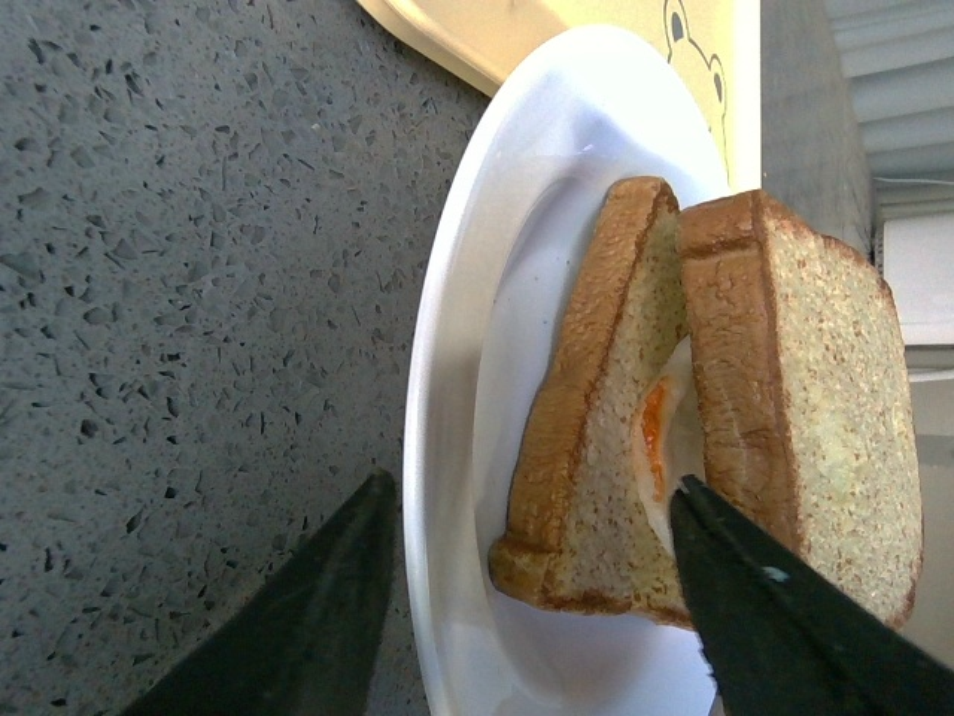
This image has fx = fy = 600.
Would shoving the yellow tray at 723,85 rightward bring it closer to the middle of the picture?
no
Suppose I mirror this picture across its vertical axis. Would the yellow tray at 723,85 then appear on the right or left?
left
